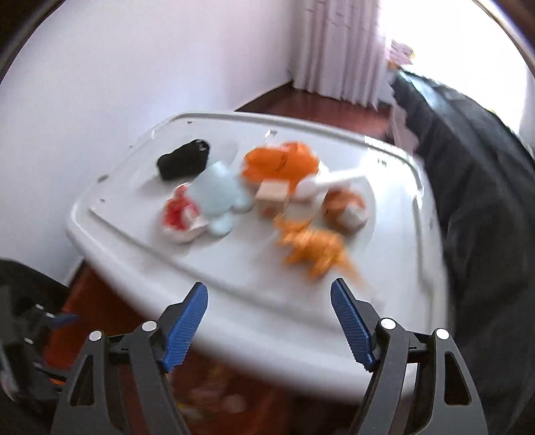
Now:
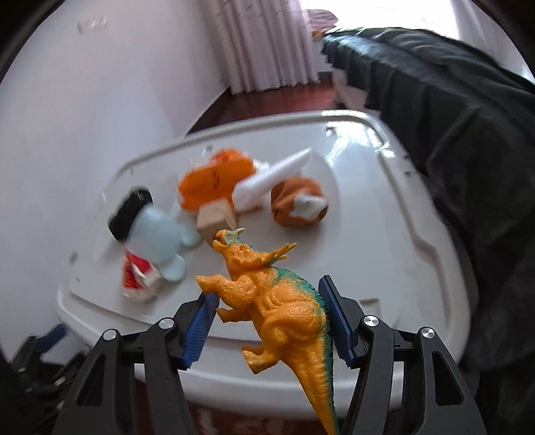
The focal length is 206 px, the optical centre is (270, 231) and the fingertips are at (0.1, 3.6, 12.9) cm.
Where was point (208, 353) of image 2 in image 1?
[232, 306]
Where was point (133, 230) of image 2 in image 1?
[195, 176]
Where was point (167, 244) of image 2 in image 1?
[225, 201]
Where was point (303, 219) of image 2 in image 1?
[345, 225]
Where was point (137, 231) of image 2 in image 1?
[200, 179]
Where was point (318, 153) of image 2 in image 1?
[367, 177]
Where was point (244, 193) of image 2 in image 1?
[308, 186]
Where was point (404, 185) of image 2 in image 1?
[425, 231]
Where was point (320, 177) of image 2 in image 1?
[364, 197]
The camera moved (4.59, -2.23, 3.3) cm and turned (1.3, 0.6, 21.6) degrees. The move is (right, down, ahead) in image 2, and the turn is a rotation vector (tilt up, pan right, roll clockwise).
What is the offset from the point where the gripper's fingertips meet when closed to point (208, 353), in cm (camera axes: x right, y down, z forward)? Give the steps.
Match in image 1: (232, 306)
Lens distortion: too large to triangulate
Estimated depth ≈ 15.5 cm
Right of the camera ≈ -5.5 cm
Down from the camera ≈ 10.9 cm
Offset = (right, down, depth) - fingertips = (-5.5, 10.9, 15.5) - (0.1, 3.6, 12.9) = (-5.6, 7.3, 2.6) cm
Would the fingertips close on that exact spot? no
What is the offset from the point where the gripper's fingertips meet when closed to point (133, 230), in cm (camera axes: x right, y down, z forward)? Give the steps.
Match in image 1: (195, 176)
Lens distortion: too large to triangulate
Estimated depth ≈ 18.5 cm
Right of the camera ≈ -14.5 cm
Down from the camera ≈ -0.2 cm
Offset = (right, down, depth) - fingertips = (-14.5, -0.2, 18.5) - (0.1, 3.6, 12.9) = (-14.6, -3.8, 5.6) cm
Would the fingertips close on that exact spot? no
